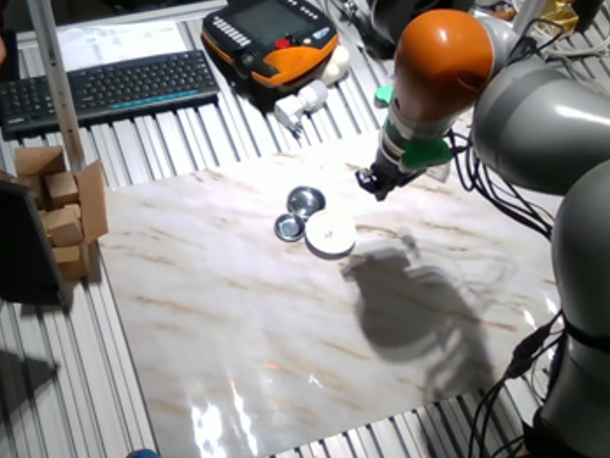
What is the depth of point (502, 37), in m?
1.062
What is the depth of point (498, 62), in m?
1.059
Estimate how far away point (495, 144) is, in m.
0.925
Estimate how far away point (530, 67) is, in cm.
92.2
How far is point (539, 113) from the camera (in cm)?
88.1
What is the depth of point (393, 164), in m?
1.266
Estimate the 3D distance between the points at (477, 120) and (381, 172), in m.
0.379
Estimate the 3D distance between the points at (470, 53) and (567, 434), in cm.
48.7
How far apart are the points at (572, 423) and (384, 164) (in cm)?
54.1
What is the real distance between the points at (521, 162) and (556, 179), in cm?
4.4
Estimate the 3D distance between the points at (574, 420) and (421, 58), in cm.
48.7
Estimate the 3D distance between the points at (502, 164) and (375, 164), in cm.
40.4
